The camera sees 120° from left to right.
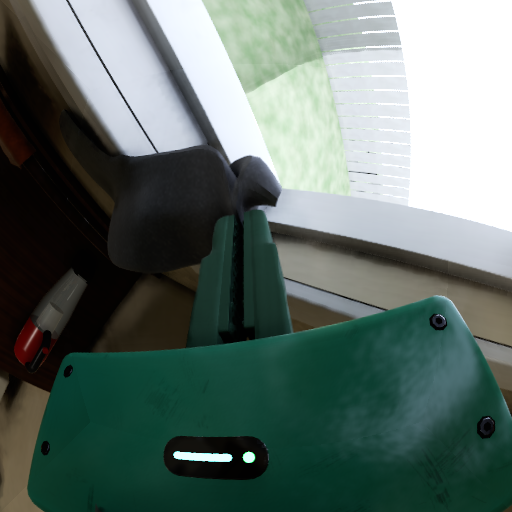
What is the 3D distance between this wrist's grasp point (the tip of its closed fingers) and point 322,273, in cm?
13.1

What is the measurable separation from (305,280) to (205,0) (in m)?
3.124

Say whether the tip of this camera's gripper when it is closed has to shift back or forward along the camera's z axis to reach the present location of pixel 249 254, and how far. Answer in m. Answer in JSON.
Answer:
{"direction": "back", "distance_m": 0.050}

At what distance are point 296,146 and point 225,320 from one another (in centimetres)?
393.2

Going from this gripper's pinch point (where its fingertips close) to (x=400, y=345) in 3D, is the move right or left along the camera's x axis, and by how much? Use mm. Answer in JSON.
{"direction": "right", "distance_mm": 35}

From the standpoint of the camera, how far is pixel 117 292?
709mm

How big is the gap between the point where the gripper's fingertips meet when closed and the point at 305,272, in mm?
130

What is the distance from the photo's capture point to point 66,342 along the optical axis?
0.577 m

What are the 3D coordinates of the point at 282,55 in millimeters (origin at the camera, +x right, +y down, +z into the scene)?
(388, -2936, 2734)

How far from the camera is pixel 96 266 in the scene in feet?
2.083

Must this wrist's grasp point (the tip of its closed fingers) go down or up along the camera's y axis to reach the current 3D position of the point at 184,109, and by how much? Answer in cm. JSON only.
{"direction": "up", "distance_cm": 11.7}

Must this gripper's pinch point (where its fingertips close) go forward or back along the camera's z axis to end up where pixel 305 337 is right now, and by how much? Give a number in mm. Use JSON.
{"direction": "back", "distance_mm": 97}

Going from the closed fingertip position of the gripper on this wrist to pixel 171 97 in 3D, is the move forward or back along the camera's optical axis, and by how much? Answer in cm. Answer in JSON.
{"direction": "forward", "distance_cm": 4.2}

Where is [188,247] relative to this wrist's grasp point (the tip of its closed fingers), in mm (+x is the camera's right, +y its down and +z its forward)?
(-37, 19, 13)

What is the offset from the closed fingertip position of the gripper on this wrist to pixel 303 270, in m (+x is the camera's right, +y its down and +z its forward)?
(0.057, 0.040, 0.110)

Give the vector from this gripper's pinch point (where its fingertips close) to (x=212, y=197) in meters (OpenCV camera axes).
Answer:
(-0.017, -0.008, -0.012)

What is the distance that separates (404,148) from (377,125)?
766 millimetres

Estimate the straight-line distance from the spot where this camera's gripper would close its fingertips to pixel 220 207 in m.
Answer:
0.017

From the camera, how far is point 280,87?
2.894 metres

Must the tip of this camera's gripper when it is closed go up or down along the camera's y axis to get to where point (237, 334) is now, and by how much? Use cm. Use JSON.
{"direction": "down", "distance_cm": 5.0}
